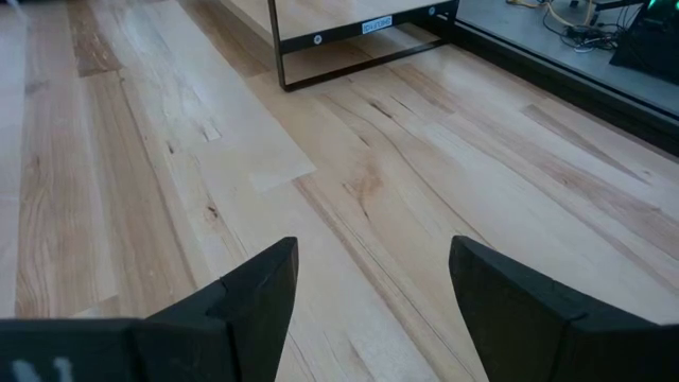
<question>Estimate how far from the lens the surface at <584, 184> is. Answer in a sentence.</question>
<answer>From where the picture was taken, the surface at <584, 184> is about 22.8 cm away.</answer>
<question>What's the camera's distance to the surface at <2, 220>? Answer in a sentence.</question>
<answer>Looking through the camera, the surface at <2, 220> is about 20.7 cm away.</answer>
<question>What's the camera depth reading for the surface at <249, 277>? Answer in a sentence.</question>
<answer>From the lens, the surface at <249, 277> is about 7.6 cm away.</answer>
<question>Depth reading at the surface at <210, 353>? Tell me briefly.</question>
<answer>The camera depth at the surface at <210, 353> is 5.2 cm.</answer>
